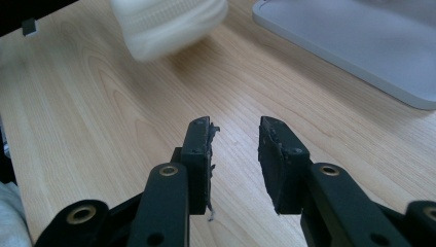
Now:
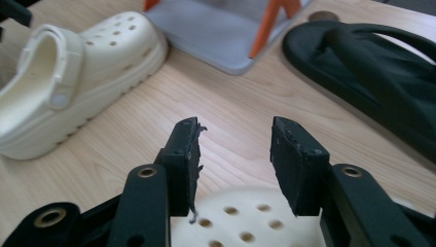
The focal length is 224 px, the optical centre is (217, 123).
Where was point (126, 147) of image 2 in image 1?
[256, 198]
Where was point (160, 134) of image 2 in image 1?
hidden
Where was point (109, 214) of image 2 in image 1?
on the gripper
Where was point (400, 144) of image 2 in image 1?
out of view
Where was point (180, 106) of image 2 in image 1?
[335, 145]
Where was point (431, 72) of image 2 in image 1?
out of view
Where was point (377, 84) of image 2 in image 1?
out of view
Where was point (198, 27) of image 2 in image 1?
[347, 28]
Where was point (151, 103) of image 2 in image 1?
hidden
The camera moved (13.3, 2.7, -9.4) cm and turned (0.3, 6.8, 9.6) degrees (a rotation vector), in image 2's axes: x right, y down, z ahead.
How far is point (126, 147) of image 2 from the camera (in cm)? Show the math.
Match in image 1: (256, 198)
Lens distortion: small
With the camera's turn undone = (256, 198) rotated by (-0.3, -6.8, -9.6) degrees = (241, 193)
Disparity in x = 241 - 126 = 115 px
Pixels from centre = 241 - 217 = 24 px
Depth = (focal length * move right - pixels from centre * move ahead) / disparity = (224 * 13.3 - 24 * (-9.4)) / 115 = (2979.2 - (-225.6)) / 115 = 3204.8 / 115 = 27.9 cm
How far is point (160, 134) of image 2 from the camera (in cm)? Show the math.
Match in image 1: hidden, so can't triangulate
Estimated depth: about 28.4 cm
